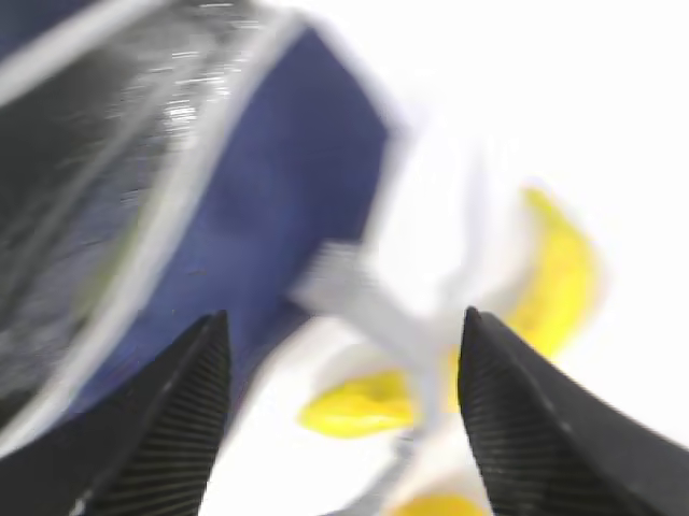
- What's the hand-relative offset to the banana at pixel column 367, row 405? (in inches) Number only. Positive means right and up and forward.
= (0.7, -6.4, 6.4)
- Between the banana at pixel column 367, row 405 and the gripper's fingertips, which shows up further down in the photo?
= the banana at pixel column 367, row 405
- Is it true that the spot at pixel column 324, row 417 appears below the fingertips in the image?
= yes
